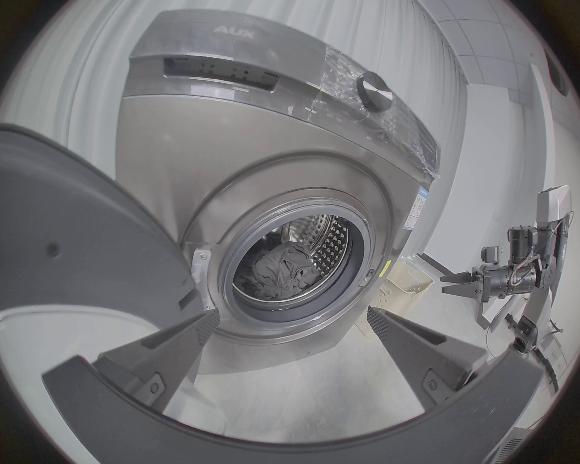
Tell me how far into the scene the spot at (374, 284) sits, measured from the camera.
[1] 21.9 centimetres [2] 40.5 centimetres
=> 2
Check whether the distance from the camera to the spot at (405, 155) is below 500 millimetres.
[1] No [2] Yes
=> 2
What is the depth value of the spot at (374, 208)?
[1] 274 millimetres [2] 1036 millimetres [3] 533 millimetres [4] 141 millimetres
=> 1
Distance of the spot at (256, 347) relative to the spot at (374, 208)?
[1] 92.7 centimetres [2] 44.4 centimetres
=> 2
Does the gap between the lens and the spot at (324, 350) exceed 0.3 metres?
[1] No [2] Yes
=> 2
